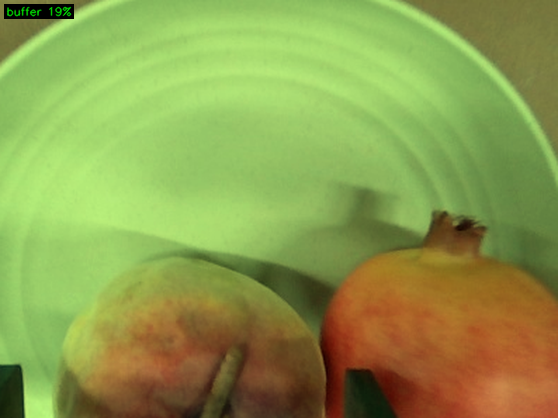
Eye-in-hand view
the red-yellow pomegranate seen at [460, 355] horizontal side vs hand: right
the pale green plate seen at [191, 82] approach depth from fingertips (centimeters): 2.8
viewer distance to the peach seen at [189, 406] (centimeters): 14.0
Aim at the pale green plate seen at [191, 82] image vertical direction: up
